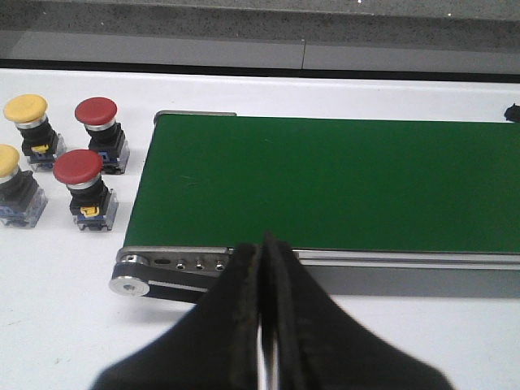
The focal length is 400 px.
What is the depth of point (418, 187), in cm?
33.6
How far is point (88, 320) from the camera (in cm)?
31.9
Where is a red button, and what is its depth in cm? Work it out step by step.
Pixel: (94, 111)
Opposite edges: (75, 111), (116, 111)
Apparent size = 116 - 75 = 41 px
Real size: about 3.7 cm
Distance = focal length * real size / apparent size = 400 * 3.7 / 41 = 36.1 cm
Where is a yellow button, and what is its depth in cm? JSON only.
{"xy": [26, 109], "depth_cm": 37.6}
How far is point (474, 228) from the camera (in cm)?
31.0
